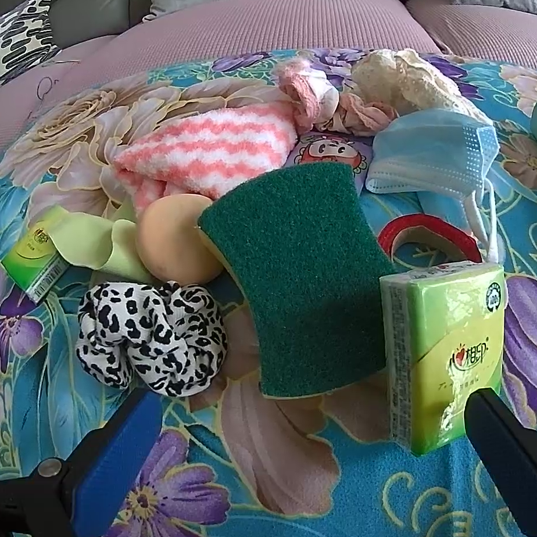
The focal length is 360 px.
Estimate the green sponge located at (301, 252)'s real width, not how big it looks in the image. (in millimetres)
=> 59 millimetres
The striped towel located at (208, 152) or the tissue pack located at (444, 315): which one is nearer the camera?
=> the tissue pack
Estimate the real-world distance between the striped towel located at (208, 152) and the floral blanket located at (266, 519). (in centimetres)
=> 18.8 centimetres
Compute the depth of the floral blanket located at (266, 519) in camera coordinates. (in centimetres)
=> 12.2 centimetres
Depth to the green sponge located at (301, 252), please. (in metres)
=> 0.144 metres
